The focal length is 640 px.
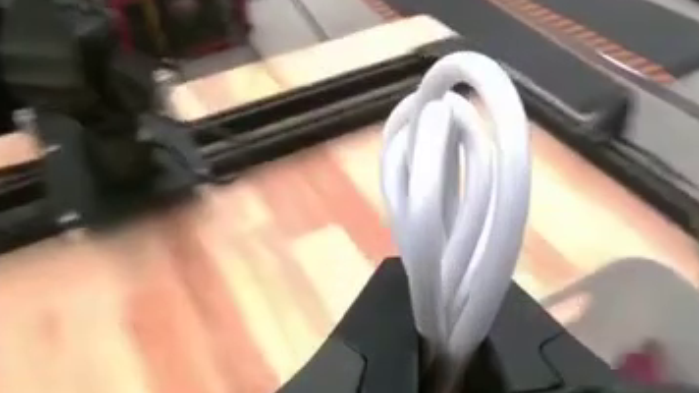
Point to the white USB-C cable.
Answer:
(456, 183)

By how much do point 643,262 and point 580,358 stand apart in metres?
0.33

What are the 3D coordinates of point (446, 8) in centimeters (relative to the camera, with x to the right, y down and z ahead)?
(42.1, -81.4, 272.5)

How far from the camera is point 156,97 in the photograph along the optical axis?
50.1 cm

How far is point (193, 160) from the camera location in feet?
1.80

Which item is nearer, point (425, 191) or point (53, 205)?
point (425, 191)

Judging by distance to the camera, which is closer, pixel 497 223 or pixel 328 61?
pixel 497 223

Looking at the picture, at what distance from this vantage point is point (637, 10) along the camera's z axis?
2.68 m

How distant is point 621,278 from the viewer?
37.3 cm

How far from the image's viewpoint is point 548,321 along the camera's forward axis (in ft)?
0.26

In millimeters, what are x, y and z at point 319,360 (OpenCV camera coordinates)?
(-3, 18, 70)

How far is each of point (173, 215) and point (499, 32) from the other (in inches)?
88.88

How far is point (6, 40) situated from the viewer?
43.6cm

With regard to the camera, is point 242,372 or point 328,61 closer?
point 242,372

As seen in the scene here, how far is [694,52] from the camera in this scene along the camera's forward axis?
94.13 inches

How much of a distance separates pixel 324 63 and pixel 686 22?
243.9cm

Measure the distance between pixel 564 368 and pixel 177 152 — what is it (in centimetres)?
51.2

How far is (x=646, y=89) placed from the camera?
7.285 ft
